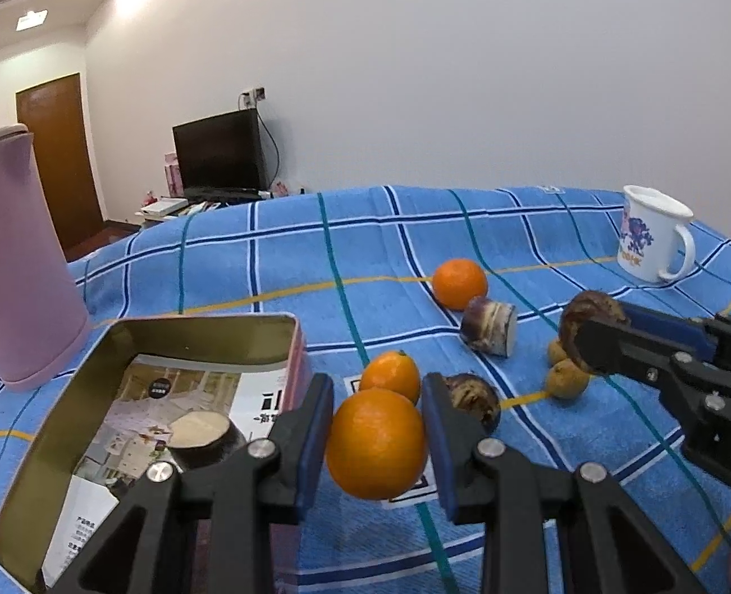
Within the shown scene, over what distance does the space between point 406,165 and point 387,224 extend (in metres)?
1.134

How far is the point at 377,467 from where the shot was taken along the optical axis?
96 mm

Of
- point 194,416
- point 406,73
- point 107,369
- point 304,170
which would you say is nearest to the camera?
point 194,416

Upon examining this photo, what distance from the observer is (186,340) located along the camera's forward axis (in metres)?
0.217

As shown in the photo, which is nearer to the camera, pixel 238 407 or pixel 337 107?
pixel 238 407

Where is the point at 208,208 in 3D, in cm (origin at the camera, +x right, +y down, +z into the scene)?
(-90.6, -50.5, 177.8)

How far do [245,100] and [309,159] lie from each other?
52.7 cm

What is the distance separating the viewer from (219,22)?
138.6 centimetres

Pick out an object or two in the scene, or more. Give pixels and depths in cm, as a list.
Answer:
- open tin (163, 329): 21.1 cm
- blue checked bench (331, 261): 33.0 cm

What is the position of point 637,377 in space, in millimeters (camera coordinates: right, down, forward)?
(95, 28, 90)

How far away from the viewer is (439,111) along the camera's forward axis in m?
1.190

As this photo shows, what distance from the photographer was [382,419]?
0.102 metres

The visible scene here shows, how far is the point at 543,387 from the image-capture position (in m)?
0.197

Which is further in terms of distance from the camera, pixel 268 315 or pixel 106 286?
pixel 106 286

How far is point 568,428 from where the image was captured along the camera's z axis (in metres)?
0.166

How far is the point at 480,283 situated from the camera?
0.272 meters

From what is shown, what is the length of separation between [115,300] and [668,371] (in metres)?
0.440

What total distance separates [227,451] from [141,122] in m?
3.065
